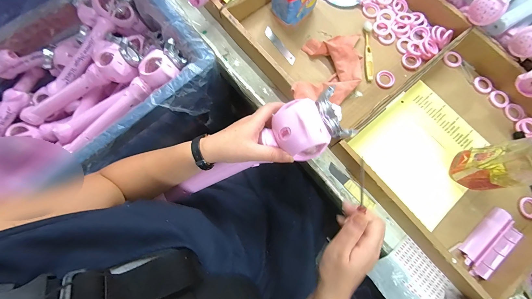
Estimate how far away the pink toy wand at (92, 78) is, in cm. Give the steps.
Edges: (29, 123), (118, 45)
Real span parallel to the image plane ~ 30.7 cm
Apparent span = sqrt((118 - 29)**2 + (123 - 45)**2) = 118 px
Focal length ~ 230 px
Distance from the camera = focal length * real span / apparent span = 230 * 30.7 / 118 = 59.8 cm
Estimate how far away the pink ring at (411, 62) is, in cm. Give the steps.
Edges: (401, 61), (422, 61)
Real span parallel to the image plane ~ 4.5 cm
Apparent span = 422 - 401 = 21 px
Distance from the camera = focal length * real span / apparent span = 230 * 4.5 / 21 = 49.3 cm
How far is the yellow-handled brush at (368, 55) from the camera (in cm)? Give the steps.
Edges: (367, 21), (369, 82)
Real span parallel to the image plane ~ 13.1 cm
Apparent span = sqrt((369 - 367)**2 + (82 - 21)**2) = 61 px
Distance from the camera = focal length * real span / apparent span = 230 * 13.1 / 61 = 49.4 cm
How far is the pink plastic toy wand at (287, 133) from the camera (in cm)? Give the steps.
Edges: (167, 200), (340, 106)
Real span parallel to the image plane ~ 30.0 cm
Apparent span = sqrt((340 - 167)**2 + (200 - 106)**2) = 197 px
Distance from the camera = focal length * real span / apparent span = 230 * 30.0 / 197 = 35.0 cm
